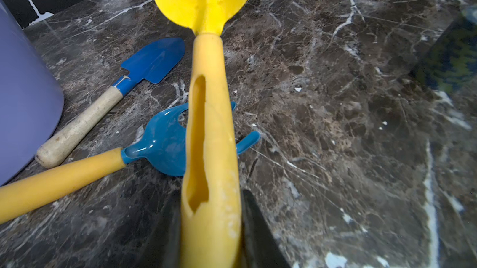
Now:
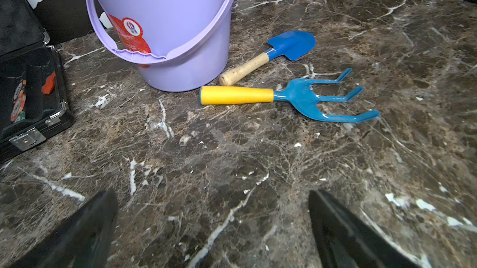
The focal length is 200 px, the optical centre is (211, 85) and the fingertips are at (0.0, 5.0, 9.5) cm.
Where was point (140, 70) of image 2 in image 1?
out of view
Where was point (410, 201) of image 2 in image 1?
[319, 263]
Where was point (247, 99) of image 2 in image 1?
[81, 182]
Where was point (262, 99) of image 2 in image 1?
[108, 171]
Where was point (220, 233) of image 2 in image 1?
out of view
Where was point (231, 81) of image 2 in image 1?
[55, 156]
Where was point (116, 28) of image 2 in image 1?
out of view
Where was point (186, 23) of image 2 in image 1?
out of view
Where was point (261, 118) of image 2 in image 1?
[111, 203]
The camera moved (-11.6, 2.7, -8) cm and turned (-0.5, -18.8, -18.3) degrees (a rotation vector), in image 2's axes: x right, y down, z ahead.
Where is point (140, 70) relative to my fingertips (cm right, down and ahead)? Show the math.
In image 1: out of view, so can't triangulate
Depth: about 30.5 cm
Right of the camera: about -10.8 cm
Down from the camera: about -2.1 cm
Offset = (right, down, depth) - fingertips = (-10.8, -2.1, 30.5) - (0.0, 5.0, 9.5) = (-10.8, -7.1, 21.0) cm
Would the fingertips close on that exact spot? no
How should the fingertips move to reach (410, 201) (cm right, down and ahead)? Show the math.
In image 1: (319, 263)
Lens distortion: small
With the camera's turn undone = (319, 263) rotated by (0.5, 18.8, 18.3) degrees = (339, 339)
Disparity in y = 339 - 201 = 138 px
Pixels from centre = 339 - 85 = 254 px
Depth = (focal length * move down - pixels from centre * move ahead) / disparity = (200 * 2.7 - 254 * (-8)) / 138 = (540 - (-2032)) / 138 = 2572 / 138 = 18.6 cm
Right of the camera: about 18.7 cm
Down from the camera: about 10.1 cm
Offset = (right, down, depth) - fingertips = (18.7, 10.1, 18.6) - (0.0, 5.0, 9.5) = (18.7, 5.1, 9.1) cm
Would the fingertips close on that exact spot? no
